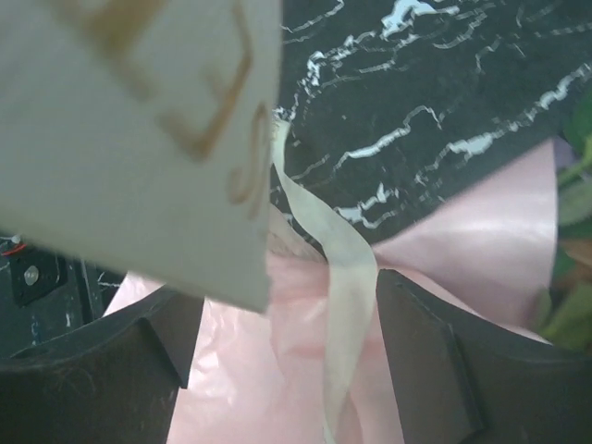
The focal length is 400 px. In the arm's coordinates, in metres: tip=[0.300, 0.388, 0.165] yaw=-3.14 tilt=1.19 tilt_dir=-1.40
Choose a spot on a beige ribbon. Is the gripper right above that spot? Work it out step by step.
Beige ribbon: at (350, 338)
Spot straight below the gripper: (340, 296)
Error right in the image ≈ 0.005 m
Error up in the image ≈ -0.021 m
Image right, in the arm's axes = (cos(yaw), sin(yaw)) = (cos(-3.14), sin(-3.14)) = (-1.000, -0.002)
Image up, in the arm's axes = (-sin(yaw), cos(yaw)) = (0.002, -1.000)
Move = error right × image right + error up × image up = 0.005 × (-1.000, -0.002) + (-0.021) × (0.002, -1.000) = (-0.005, 0.021) m
New position = tip + move = (0.300, 0.388) + (-0.005, 0.021) = (0.295, 0.409) m
Length of the move = √((-0.005)² + 0.021²) = 0.022 m
Lined up (within 0.02 m)? 0.022 ≥ 0.02, so no
